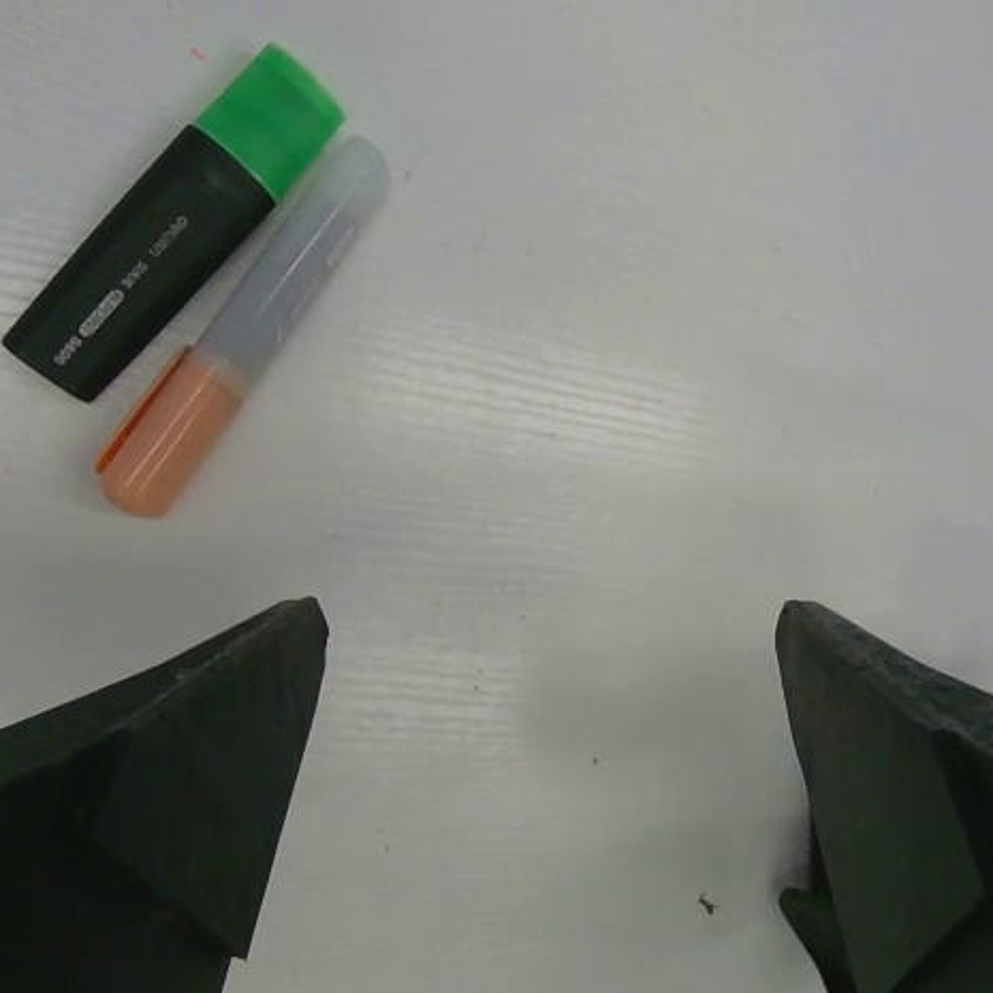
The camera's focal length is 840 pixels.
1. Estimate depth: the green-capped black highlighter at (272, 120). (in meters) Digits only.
0.217
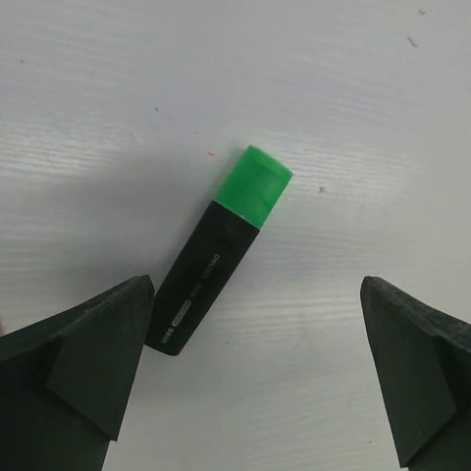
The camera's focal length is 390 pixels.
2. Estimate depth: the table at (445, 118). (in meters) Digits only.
0.229
